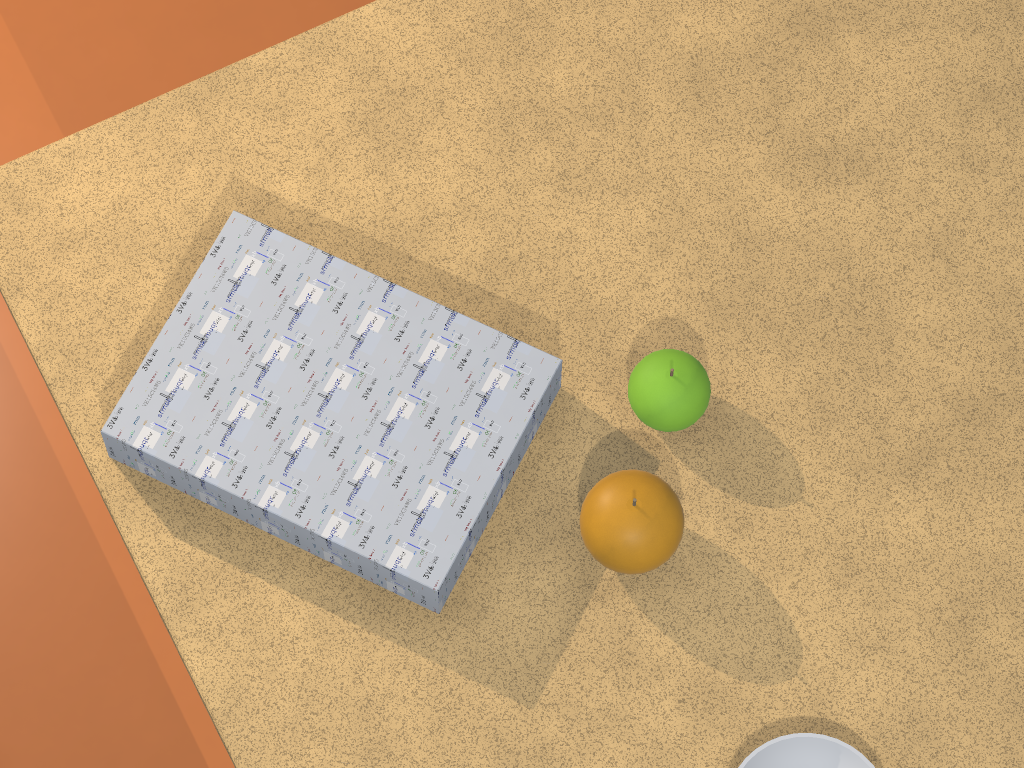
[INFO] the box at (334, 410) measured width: 0.3 m
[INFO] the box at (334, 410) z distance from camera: 2.1 m
